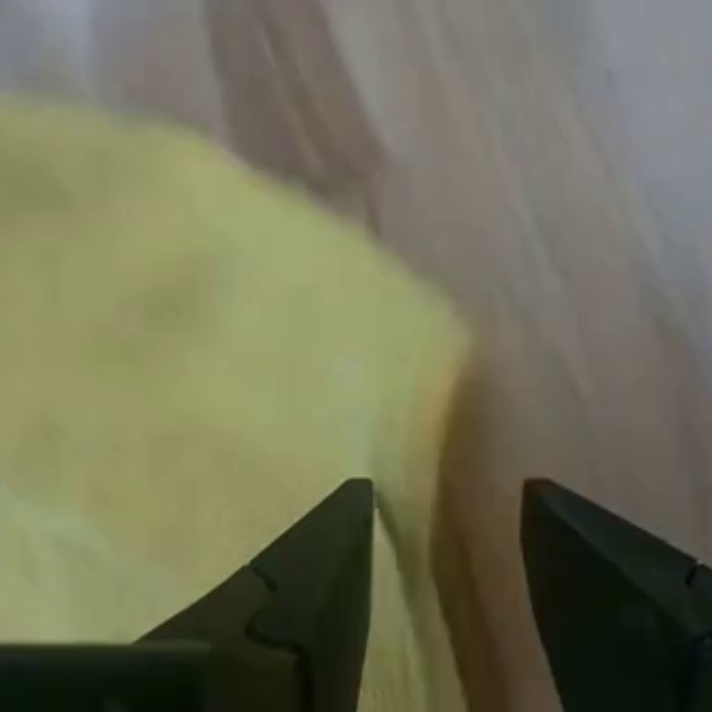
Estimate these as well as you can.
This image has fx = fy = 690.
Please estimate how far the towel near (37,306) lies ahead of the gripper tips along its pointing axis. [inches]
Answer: 3.3
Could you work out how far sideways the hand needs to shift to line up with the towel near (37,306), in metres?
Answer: 0.102 left
